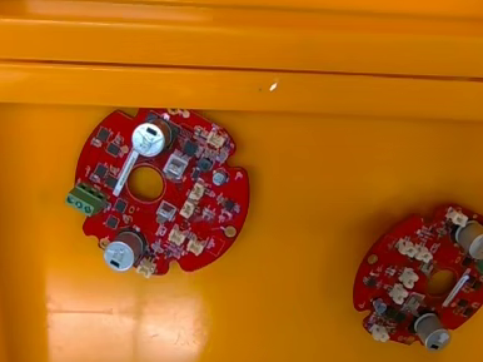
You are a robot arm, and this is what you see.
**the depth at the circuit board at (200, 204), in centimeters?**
Approx. 25.3 cm

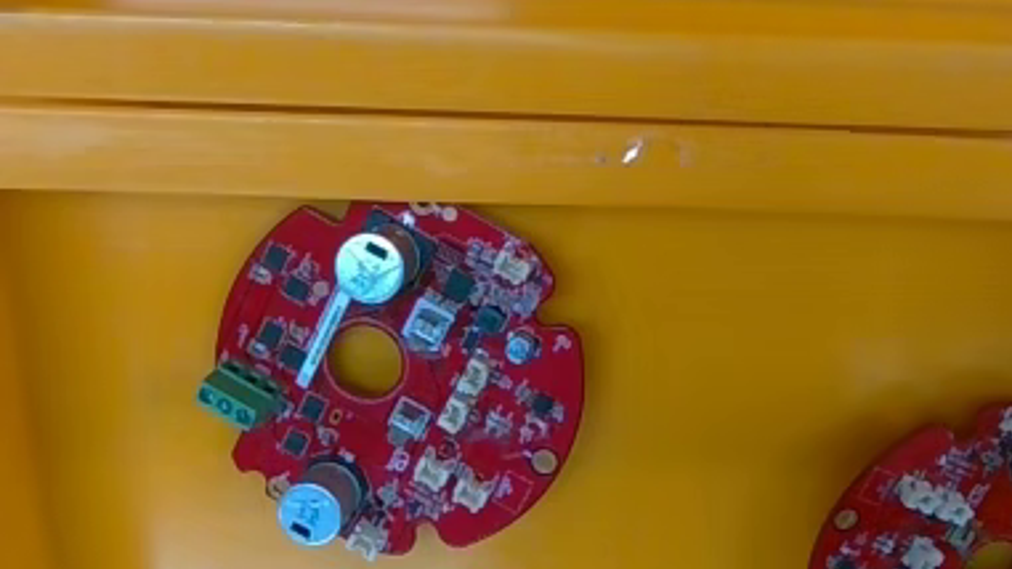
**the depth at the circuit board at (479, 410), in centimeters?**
Approx. 25.5 cm

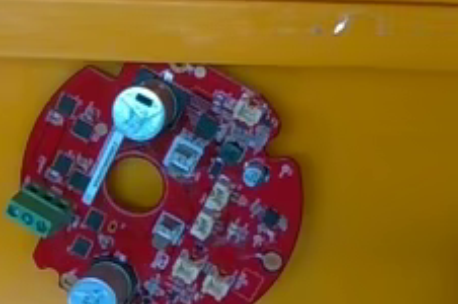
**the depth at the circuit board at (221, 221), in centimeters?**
Approx. 25.4 cm

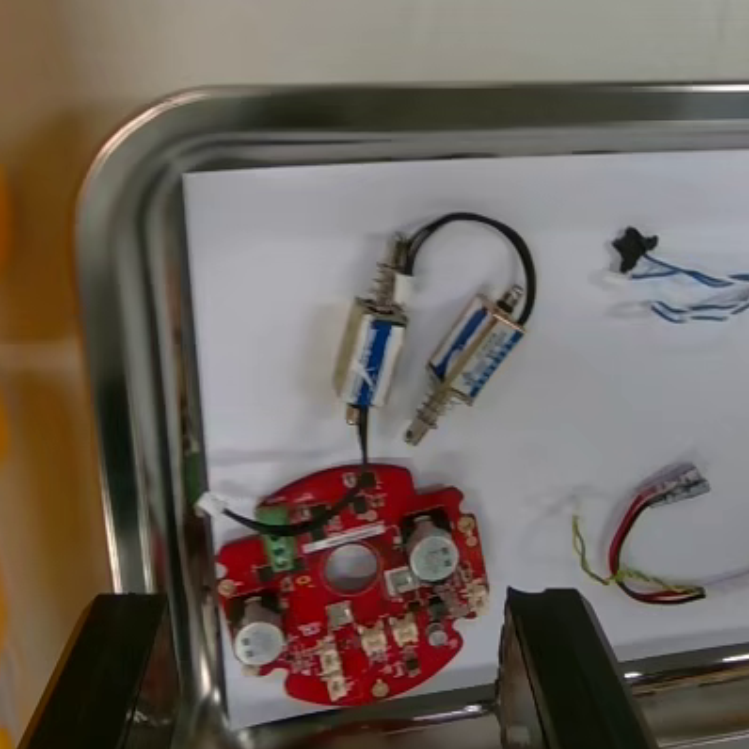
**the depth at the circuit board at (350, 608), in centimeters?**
Approx. 25.4 cm

